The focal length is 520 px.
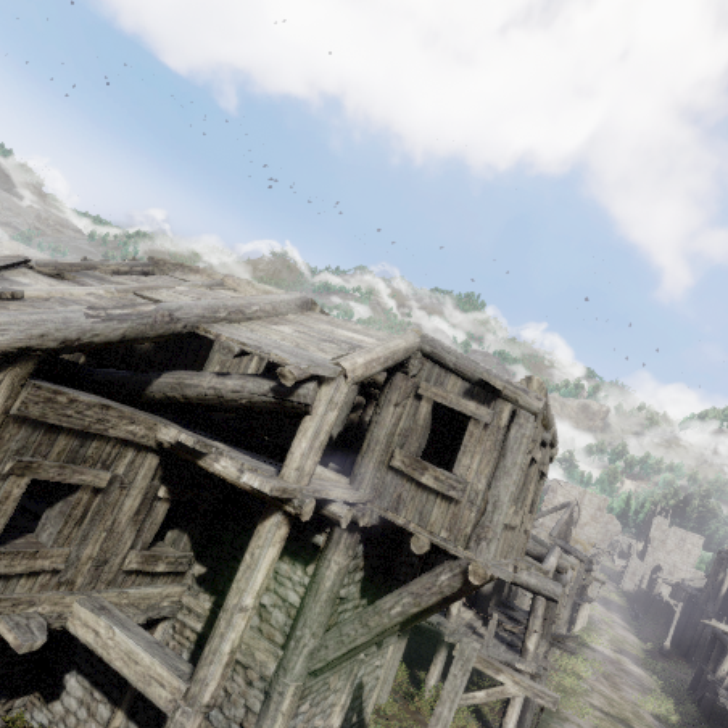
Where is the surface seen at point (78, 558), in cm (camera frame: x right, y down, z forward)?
(-397, 272, 704)

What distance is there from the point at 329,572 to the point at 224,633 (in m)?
2.30

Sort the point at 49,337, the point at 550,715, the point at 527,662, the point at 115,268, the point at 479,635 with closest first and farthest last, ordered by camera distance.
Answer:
the point at 49,337
the point at 115,268
the point at 527,662
the point at 479,635
the point at 550,715

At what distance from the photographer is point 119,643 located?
6630mm

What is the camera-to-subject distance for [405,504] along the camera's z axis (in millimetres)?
8326

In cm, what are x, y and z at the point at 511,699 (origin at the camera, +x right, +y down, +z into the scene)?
(425, 971, 1424)

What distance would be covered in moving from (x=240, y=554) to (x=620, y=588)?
7861cm

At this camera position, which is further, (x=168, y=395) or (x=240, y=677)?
(x=240, y=677)

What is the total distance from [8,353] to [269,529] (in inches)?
139

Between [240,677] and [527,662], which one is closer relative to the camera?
[240,677]

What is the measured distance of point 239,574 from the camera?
642cm

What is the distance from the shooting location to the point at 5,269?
9.22 metres

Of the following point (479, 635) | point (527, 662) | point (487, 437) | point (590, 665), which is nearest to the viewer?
point (487, 437)

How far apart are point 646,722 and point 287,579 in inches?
863

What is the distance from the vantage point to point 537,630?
14.7m

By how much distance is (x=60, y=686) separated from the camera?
9.36 meters

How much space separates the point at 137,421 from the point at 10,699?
21.9ft

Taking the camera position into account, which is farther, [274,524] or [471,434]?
[471,434]

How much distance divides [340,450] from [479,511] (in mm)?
9000

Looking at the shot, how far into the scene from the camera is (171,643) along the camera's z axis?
28.9ft

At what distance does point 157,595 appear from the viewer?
8444 mm

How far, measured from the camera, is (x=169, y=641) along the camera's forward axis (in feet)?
29.0

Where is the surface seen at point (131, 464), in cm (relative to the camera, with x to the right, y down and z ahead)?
(-336, 148, 740)
